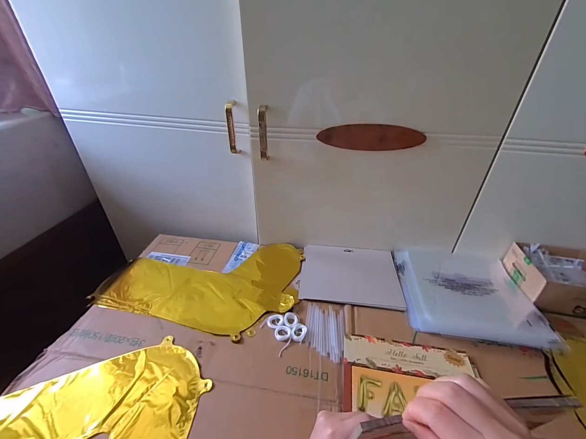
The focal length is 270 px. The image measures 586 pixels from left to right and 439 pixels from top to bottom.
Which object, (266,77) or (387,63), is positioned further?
(387,63)

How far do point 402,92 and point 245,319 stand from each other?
626 millimetres

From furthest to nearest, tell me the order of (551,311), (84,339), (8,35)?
(8,35) → (551,311) → (84,339)

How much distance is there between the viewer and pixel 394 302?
0.537m

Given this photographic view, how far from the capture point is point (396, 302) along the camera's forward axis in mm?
539

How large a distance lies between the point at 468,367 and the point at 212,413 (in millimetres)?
389

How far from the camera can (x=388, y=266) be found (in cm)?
61.7

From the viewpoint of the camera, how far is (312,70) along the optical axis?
0.708m

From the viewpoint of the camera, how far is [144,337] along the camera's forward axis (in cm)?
47.0

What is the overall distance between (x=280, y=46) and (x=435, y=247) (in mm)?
617

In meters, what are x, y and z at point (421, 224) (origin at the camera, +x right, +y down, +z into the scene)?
(0.300, 0.011, 0.636)

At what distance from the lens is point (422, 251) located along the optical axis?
64.7cm

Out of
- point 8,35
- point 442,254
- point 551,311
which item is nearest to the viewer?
point 551,311

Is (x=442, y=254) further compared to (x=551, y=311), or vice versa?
(x=442, y=254)

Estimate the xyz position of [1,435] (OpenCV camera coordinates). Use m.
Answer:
(-0.386, 0.286, 0.361)

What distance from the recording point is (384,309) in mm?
527

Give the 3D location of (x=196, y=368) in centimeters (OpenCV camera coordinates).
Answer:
(-14.8, 22.8, 41.9)

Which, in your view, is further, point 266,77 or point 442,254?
point 442,254

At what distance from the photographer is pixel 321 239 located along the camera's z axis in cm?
70.7

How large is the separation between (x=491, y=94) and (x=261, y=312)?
24.42 inches

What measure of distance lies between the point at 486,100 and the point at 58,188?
125.0 centimetres

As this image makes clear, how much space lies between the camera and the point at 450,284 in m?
0.560

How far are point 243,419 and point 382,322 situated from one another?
0.279 metres
